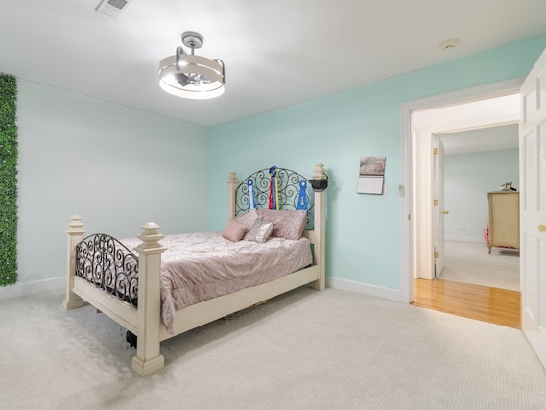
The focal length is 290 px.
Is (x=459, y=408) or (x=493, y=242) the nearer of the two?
(x=459, y=408)

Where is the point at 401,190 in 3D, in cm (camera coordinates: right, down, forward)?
(139, -16, 319)

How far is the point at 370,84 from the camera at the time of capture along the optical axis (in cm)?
346

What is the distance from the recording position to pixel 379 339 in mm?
2324

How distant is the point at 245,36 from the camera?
2.44 meters

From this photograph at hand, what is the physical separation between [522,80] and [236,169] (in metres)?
3.63

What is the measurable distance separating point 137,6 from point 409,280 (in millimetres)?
3477

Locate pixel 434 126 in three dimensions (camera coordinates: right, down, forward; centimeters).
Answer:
(229, -112, 419)

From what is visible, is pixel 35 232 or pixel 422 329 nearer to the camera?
pixel 422 329

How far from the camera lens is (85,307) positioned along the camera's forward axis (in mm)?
2899

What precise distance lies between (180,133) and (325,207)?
9.12 feet

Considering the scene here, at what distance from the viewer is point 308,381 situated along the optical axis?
5.79 ft

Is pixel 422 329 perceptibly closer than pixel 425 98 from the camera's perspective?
Yes

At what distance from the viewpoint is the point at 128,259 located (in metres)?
2.13

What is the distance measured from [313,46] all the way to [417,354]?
2630mm

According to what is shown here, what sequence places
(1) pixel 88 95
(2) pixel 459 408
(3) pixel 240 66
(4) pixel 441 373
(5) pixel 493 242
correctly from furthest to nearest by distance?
1. (5) pixel 493 242
2. (1) pixel 88 95
3. (3) pixel 240 66
4. (4) pixel 441 373
5. (2) pixel 459 408

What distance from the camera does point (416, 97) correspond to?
3.13m

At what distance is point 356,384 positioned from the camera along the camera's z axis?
1.75m

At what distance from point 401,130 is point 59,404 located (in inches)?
141

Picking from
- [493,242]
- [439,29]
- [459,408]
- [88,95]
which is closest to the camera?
[459,408]

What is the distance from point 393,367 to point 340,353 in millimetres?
352

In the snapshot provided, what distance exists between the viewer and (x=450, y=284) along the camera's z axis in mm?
3926

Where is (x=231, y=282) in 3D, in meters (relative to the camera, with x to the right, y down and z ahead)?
(-0.36, 0.67, 2.50)
